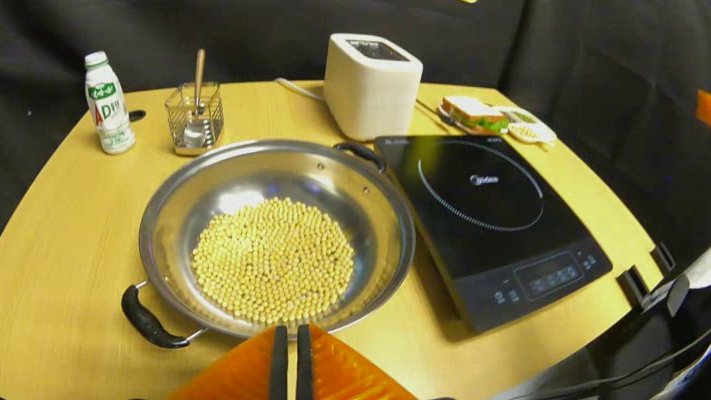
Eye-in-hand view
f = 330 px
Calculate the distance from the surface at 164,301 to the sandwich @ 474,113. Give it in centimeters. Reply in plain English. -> About 62.8 cm apart.
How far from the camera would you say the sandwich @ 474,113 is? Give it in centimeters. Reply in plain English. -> It's 60.2 cm away.
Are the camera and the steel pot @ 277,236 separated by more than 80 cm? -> no
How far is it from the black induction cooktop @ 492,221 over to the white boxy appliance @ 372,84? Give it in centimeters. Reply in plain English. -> Roughly 28.4 cm.
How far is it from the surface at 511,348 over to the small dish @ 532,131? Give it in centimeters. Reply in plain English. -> It's about 53.8 cm.
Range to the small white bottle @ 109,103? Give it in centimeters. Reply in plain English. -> I'd estimate 37.7 cm.
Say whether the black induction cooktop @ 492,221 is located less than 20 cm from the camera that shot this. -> no
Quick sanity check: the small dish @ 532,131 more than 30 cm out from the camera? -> yes
